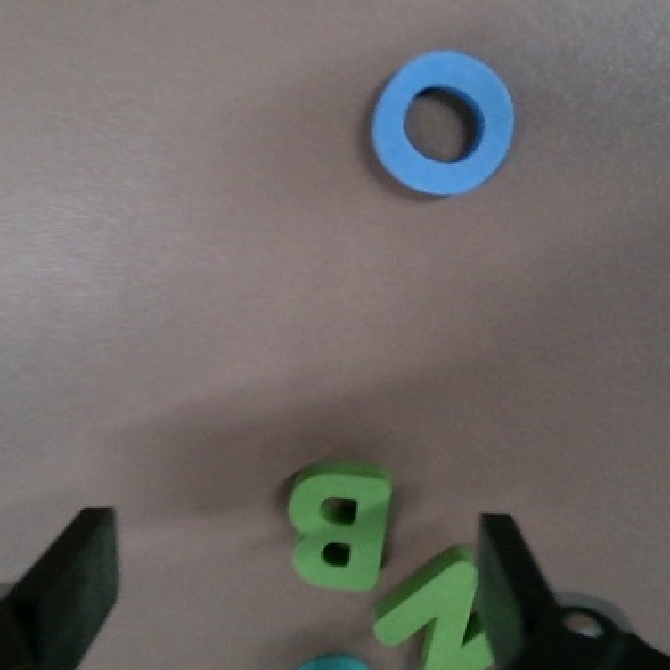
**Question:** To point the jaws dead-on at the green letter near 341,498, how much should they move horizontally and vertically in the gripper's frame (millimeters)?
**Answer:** right by 10 mm and up by 9 mm

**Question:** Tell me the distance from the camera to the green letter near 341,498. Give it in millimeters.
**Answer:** 175 mm

